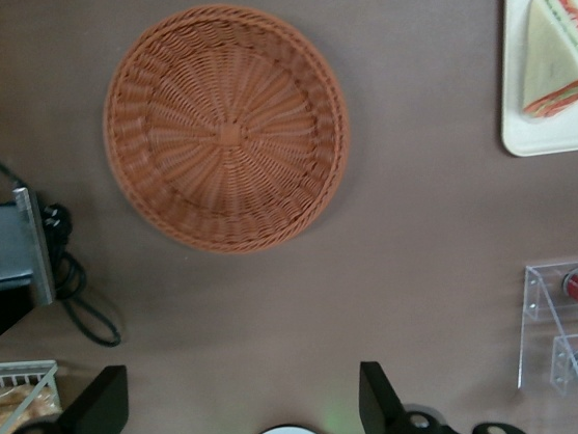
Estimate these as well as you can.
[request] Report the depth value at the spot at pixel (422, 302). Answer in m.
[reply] 0.609 m.
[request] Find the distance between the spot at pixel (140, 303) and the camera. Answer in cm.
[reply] 61.4 cm.
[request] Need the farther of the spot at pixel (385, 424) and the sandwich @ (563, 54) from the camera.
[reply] The sandwich @ (563, 54).
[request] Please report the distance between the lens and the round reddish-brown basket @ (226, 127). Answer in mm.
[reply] 524 mm.
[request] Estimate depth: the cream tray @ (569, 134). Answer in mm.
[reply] 531 mm.
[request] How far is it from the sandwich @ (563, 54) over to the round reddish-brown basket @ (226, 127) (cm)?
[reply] 41.2 cm.
